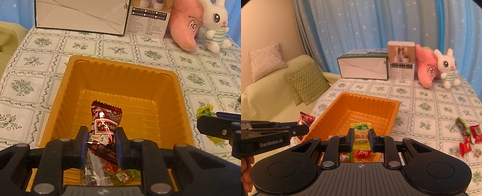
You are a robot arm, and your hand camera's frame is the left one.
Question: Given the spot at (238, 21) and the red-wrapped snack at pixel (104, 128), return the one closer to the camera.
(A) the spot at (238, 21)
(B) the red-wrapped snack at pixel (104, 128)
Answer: B

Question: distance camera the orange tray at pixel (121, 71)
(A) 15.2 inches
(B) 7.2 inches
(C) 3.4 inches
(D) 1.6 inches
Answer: A

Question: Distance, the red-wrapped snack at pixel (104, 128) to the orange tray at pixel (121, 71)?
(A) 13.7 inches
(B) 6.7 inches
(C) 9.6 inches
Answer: C

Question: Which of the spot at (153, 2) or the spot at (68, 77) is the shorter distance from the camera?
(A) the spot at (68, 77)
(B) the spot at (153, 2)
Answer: A

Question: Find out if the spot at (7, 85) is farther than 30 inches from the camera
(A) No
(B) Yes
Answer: A

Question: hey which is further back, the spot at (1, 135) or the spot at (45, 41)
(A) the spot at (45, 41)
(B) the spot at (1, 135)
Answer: A

